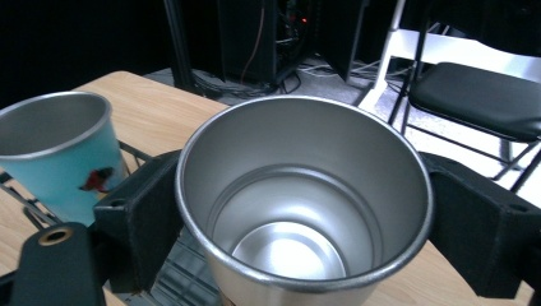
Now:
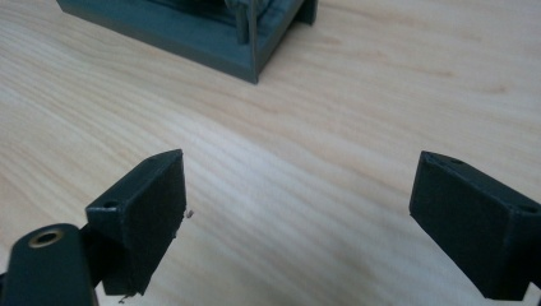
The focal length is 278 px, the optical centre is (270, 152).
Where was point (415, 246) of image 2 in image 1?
out of view
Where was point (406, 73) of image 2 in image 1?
out of view
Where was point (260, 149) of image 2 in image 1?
out of view
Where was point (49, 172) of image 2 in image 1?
out of view
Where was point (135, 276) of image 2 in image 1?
on the gripper
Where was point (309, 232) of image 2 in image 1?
out of view
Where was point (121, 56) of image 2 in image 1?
out of view
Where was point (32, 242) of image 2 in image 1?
on the gripper
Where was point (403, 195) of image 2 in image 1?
out of view
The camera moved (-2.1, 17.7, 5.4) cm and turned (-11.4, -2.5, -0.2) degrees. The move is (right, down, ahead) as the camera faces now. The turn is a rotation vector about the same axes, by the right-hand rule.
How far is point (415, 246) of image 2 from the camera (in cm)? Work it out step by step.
Match in image 1: out of view, so can't triangulate
Depth ≈ 12.1 cm
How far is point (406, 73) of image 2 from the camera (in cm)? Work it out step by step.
Match in image 1: out of view, so can't triangulate
Depth ≈ 19.6 cm
